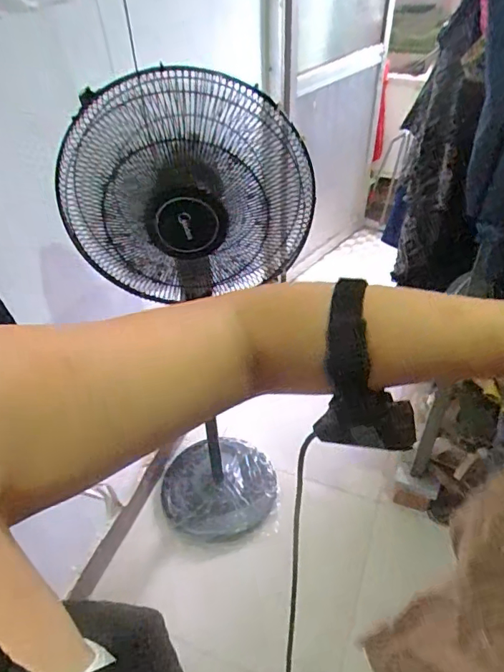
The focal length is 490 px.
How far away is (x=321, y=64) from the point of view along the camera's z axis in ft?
6.652

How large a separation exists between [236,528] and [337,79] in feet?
5.961

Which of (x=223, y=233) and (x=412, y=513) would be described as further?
(x=412, y=513)

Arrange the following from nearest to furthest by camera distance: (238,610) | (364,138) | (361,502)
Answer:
(238,610) → (361,502) → (364,138)

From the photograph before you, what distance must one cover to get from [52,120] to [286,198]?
38.9 cm

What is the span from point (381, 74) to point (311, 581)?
2.255 m

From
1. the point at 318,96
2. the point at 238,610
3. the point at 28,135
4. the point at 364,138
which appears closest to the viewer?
the point at 28,135

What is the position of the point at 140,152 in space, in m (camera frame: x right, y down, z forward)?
(-0.171, -0.281, 0.747)

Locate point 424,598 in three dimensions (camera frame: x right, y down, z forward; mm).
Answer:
(271, 411, 762)

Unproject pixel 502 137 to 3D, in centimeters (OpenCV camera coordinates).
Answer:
(41.2, -32.5, 80.0)

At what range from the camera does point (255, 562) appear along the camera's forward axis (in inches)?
58.14

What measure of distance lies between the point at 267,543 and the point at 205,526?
210mm

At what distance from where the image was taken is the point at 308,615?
1.386 meters

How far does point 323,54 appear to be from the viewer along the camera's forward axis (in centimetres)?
201.9

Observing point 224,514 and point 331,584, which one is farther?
point 224,514

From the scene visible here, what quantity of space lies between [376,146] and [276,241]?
79.20 inches

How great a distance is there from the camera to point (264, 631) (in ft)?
4.509

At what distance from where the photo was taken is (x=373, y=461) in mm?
1604

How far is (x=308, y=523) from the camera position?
154.5 centimetres

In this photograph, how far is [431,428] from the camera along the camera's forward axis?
152.7 cm

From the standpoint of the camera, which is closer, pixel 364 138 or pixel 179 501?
pixel 179 501

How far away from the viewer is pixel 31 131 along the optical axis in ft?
2.527

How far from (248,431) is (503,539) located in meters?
1.329
